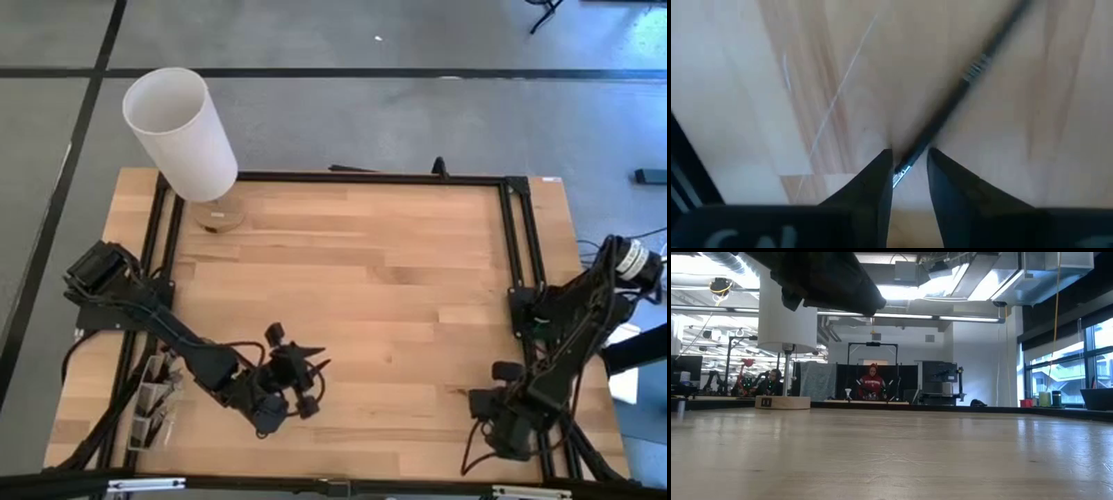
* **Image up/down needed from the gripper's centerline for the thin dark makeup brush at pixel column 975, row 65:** up
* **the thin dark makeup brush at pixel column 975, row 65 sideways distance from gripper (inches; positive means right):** +0.8
